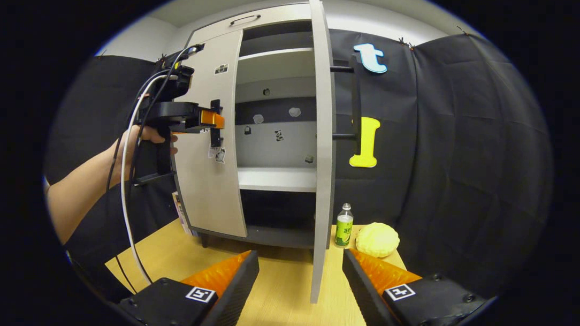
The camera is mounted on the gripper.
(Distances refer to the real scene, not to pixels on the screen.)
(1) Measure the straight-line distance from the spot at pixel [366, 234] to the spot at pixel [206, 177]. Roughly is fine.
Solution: roughly 24 in
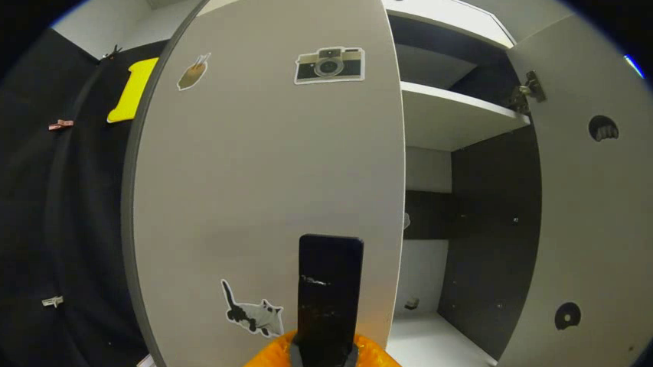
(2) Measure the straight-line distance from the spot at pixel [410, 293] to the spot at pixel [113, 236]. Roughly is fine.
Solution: roughly 35 in
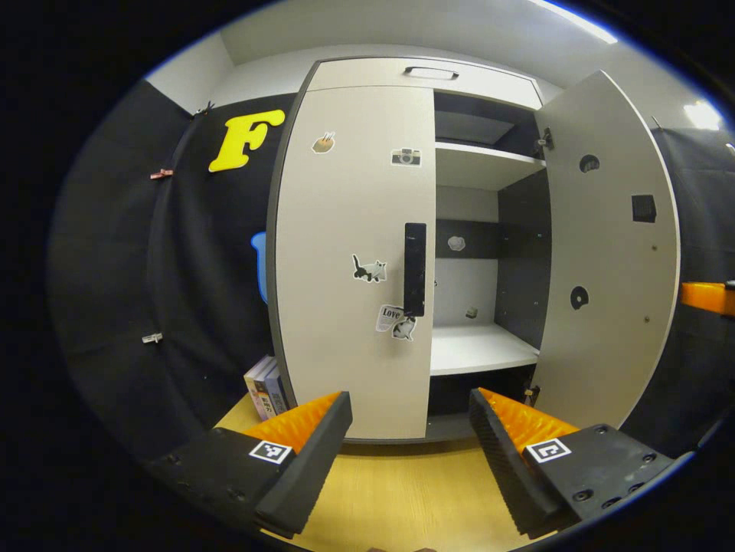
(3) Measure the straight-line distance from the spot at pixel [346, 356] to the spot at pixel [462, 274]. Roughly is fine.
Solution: roughly 18 in
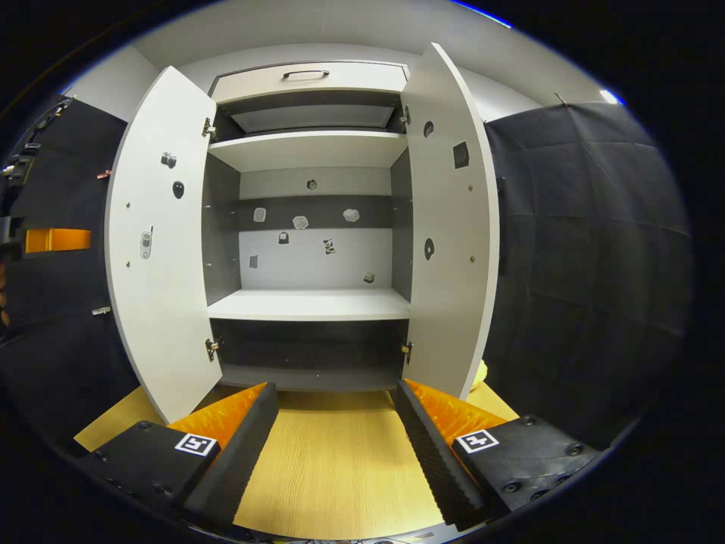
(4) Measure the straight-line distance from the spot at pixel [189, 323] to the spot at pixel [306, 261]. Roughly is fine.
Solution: roughly 17 in
